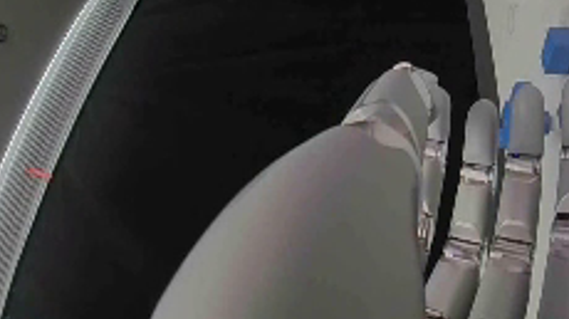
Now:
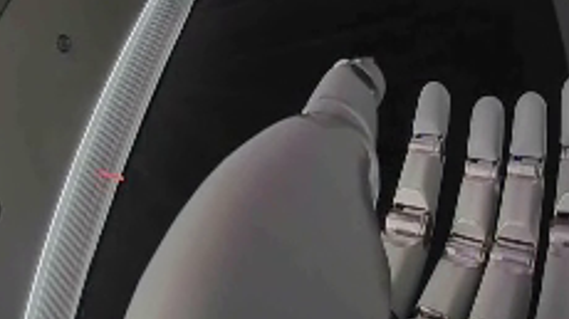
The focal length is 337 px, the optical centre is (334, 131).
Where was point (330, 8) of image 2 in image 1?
[266, 25]
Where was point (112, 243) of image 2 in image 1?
[40, 243]
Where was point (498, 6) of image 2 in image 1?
[427, 38]
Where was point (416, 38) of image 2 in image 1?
[346, 63]
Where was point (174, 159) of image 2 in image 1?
[105, 162]
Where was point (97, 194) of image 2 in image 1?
[27, 191]
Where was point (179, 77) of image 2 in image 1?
[115, 79]
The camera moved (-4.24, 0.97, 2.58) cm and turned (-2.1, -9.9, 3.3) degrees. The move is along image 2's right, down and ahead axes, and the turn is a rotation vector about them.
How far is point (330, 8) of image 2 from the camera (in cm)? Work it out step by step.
Same point in image 1: (266, 25)
Lens distortion: too large to triangulate
Estimated depth ≈ 118.6 cm
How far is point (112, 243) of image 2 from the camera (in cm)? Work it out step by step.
Same point in image 1: (40, 243)
Lens distortion: too large to triangulate
Estimated depth ≈ 116.4 cm
